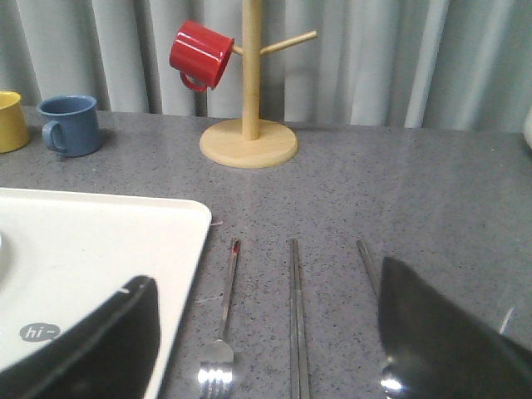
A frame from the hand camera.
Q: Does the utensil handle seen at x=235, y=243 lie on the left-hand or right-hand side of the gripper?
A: left
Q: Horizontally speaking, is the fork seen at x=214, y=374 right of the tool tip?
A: nope
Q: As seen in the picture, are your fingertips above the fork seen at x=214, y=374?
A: yep
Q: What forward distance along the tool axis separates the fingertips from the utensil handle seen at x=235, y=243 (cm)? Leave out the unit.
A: 28.4
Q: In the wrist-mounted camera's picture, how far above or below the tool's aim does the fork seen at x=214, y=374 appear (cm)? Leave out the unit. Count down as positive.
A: 16.5
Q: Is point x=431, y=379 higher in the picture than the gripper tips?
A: nope
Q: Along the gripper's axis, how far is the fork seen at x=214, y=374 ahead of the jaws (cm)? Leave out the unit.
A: 14.0
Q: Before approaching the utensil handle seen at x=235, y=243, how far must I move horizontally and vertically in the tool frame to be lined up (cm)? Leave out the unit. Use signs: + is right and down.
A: (-3.4, 13.2)
